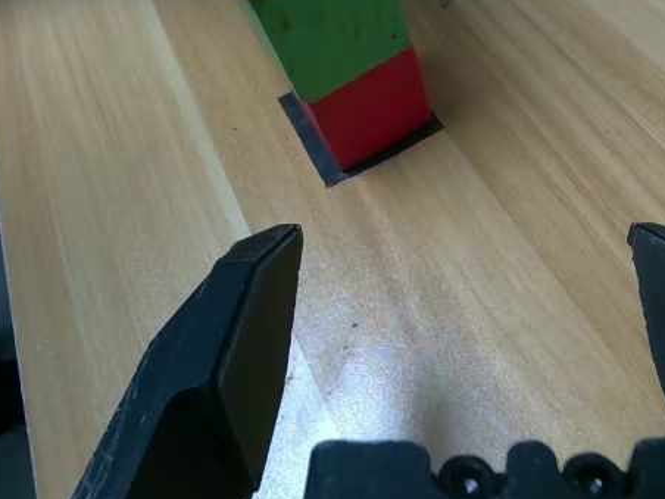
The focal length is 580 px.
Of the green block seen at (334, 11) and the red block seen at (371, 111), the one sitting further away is the red block.
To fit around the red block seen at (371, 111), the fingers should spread 0.040 metres.
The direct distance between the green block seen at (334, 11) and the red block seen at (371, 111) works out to 0.043 metres.
